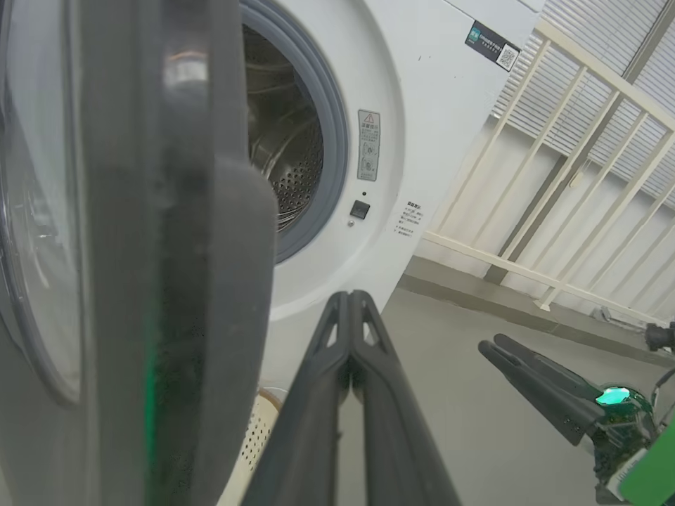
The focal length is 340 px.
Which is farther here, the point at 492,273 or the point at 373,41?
the point at 492,273

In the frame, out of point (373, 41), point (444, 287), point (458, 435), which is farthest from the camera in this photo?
point (444, 287)

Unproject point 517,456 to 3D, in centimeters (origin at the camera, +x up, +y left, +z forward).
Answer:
(-54.1, -47.8, 85.2)

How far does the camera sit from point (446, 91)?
38.5cm

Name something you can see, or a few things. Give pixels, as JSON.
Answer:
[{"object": "cream railing", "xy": [602, 176]}]

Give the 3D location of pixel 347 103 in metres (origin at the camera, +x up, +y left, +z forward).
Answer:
(0.171, -0.012, 0.402)

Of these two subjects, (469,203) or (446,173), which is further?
(469,203)

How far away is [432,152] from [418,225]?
96mm

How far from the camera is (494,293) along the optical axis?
5.700 ft

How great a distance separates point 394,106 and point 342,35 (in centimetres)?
9.1

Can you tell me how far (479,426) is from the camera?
903mm

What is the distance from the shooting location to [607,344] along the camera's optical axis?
5.587 feet

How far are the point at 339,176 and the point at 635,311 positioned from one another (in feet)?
7.58

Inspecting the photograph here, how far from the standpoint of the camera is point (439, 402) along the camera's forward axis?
93.3cm

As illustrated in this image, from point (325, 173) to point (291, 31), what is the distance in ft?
0.50

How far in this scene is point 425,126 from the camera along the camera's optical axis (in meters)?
0.40

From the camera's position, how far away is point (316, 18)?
35.9cm

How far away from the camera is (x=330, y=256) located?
0.49 metres
